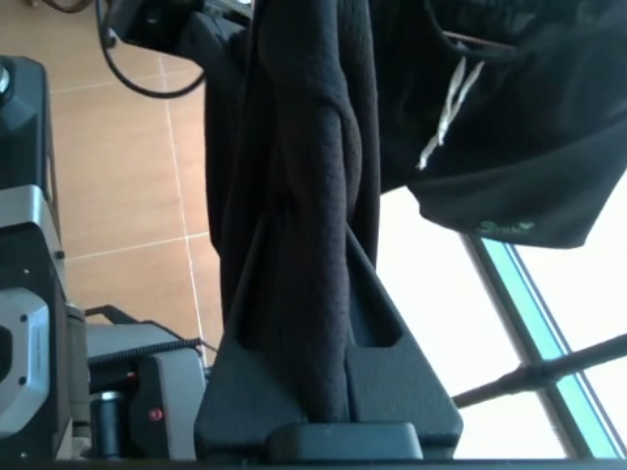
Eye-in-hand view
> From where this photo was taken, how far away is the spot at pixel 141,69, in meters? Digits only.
1.631
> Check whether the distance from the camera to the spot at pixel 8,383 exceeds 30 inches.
no
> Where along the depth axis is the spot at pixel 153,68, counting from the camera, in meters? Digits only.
1.638
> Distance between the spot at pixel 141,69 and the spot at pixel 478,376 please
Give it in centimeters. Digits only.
163.0
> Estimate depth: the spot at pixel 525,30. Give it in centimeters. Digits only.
49.1
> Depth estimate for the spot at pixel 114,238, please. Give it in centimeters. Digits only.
131.9
